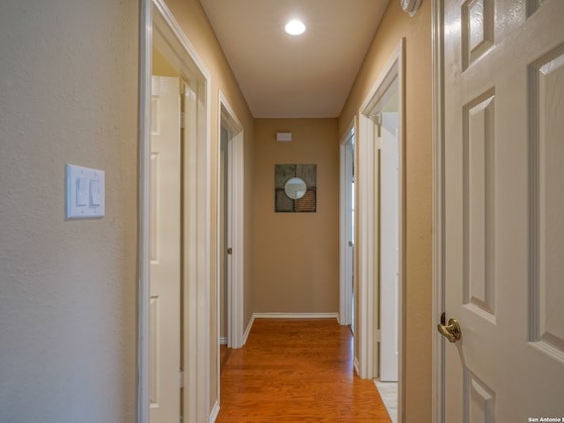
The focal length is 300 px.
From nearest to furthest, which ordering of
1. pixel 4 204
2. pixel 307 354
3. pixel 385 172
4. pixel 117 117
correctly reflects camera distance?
pixel 4 204
pixel 117 117
pixel 385 172
pixel 307 354

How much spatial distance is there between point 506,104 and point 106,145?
1.04 meters

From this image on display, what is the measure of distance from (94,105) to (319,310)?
3.54 m

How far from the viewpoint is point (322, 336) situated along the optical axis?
10.8ft

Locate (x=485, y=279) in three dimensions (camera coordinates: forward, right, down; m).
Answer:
(0.79, 0.55, 0.18)

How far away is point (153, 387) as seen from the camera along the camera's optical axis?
175 centimetres

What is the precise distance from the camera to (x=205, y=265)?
5.91 ft

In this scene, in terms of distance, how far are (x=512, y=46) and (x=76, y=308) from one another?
1211 millimetres

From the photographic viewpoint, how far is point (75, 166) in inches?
29.5

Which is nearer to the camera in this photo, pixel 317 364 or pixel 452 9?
pixel 452 9

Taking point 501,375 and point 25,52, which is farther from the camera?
point 501,375

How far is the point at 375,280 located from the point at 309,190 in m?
1.73

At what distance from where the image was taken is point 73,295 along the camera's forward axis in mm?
755

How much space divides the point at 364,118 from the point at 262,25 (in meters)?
1.03

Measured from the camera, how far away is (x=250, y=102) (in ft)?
10.9

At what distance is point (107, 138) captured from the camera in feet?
2.89

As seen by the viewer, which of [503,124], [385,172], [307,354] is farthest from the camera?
[307,354]

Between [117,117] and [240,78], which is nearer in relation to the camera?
[117,117]

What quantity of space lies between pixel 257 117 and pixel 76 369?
3.44 meters

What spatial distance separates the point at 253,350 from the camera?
2988mm

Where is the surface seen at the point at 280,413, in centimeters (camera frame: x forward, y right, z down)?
(201, -1, 134)

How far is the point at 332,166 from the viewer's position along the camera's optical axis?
12.5 ft

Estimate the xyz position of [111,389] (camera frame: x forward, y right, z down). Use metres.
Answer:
(0.91, -0.50, 0.52)
